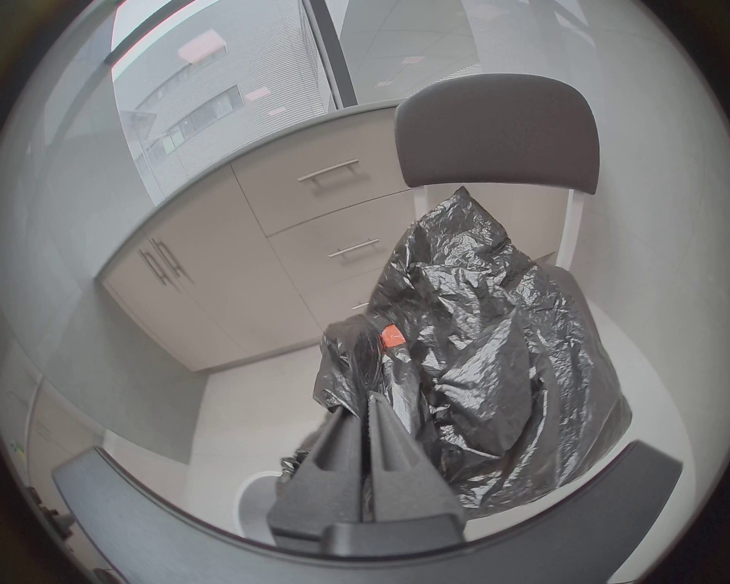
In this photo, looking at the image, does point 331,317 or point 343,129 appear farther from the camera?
point 331,317

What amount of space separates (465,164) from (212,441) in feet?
4.202

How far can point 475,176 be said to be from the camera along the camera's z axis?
0.997 ft

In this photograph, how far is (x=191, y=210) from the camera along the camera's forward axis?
404 mm

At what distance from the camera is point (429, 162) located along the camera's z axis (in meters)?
0.327

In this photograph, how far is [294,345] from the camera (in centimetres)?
89.9

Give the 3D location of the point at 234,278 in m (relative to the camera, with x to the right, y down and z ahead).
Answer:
(-0.416, -0.043, 0.559)

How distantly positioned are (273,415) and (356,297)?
0.588m

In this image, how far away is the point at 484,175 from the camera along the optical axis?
0.293m

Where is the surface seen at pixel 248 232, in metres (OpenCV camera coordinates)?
(-0.321, -0.166, 0.486)

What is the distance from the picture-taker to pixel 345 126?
37.7cm

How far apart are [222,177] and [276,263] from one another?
282 mm

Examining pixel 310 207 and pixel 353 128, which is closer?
pixel 353 128

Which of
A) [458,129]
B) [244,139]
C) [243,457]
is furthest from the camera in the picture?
[243,457]

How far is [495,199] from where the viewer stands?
56.6 centimetres

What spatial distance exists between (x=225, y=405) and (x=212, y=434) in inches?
5.98

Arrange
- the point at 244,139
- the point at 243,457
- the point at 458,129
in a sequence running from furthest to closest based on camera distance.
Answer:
1. the point at 243,457
2. the point at 244,139
3. the point at 458,129

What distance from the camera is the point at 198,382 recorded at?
0.804 metres

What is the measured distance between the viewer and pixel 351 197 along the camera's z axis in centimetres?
49.1

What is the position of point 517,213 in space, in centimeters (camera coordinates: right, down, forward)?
(60.7, -31.2, 61.9)

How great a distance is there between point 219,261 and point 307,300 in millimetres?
313

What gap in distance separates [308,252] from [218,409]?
0.889 metres

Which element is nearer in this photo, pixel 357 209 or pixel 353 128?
pixel 353 128
